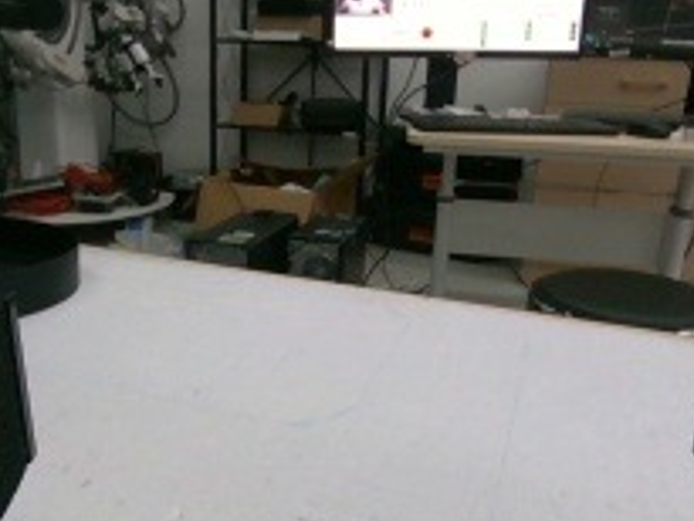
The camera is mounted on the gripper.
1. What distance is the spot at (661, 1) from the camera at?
It's 1.77 m away.
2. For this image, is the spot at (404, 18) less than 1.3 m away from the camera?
No
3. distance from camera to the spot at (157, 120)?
It's roughly 3.55 m from the lens.
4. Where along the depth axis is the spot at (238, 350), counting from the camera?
Somewhere near 0.40 m.
